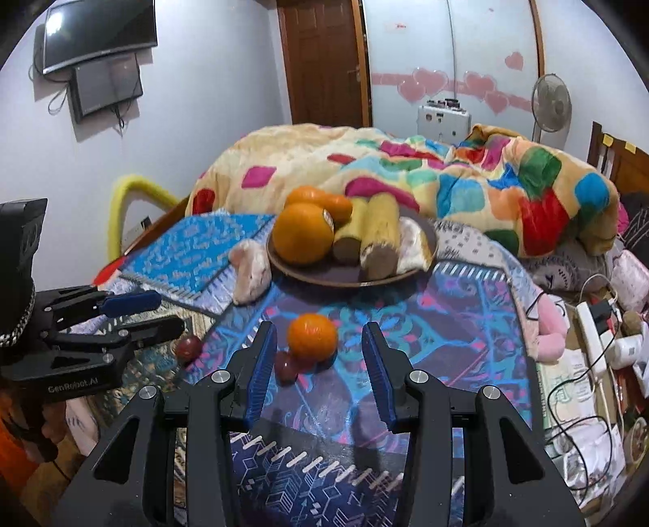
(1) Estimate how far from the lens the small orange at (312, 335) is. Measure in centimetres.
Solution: Depth: 16.4 centimetres.
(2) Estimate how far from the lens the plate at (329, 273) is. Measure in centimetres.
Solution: Depth: 24.5 centimetres.
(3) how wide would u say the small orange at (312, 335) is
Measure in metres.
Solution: Looks like 0.035 metres.
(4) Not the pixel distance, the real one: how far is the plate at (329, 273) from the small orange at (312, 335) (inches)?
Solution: Just about 3.6 inches.
